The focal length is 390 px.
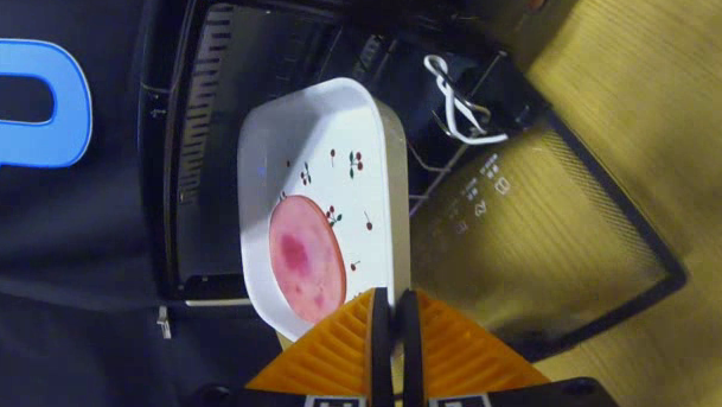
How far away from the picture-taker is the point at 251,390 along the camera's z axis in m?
0.081

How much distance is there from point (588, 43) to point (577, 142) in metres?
0.045

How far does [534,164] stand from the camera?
5.86 inches

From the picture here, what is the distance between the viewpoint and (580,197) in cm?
13.2

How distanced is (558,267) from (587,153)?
0.055 meters

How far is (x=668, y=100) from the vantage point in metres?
0.094

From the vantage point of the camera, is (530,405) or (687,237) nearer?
(530,405)

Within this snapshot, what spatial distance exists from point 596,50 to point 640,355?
13.7 cm

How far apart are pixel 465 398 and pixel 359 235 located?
0.098 m

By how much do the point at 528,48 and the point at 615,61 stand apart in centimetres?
4.0

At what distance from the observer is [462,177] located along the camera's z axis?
18.8 centimetres

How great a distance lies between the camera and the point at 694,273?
9.3 cm

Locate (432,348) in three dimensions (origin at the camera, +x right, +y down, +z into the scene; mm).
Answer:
(20, 51, 109)

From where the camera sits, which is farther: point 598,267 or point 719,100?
point 598,267

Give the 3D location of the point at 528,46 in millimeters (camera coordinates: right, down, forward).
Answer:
(69, -72, 136)

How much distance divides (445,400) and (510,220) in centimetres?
10.9

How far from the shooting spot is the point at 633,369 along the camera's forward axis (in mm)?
113

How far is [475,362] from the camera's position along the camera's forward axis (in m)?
0.098

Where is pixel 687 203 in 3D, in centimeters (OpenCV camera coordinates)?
(10.3, 0.6, 9.3)

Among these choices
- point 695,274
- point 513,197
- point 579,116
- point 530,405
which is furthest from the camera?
point 513,197

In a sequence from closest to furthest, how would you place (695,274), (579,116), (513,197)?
(695,274)
(579,116)
(513,197)

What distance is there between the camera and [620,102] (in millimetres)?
110
